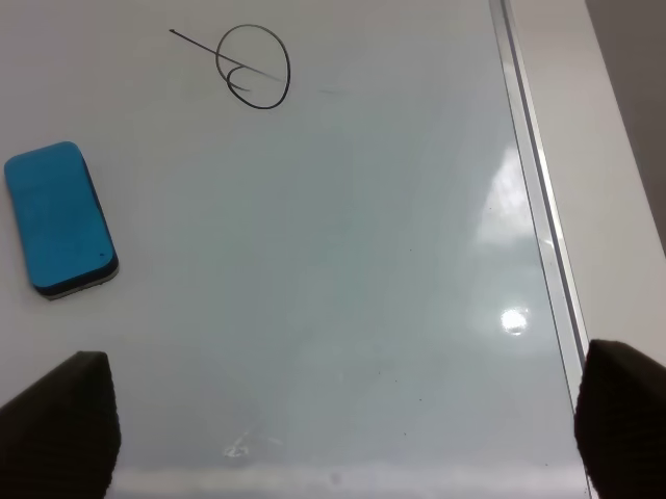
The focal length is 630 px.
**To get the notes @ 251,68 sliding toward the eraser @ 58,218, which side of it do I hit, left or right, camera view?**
Right.

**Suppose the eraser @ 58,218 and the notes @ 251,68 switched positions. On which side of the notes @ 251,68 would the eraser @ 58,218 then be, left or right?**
Right.

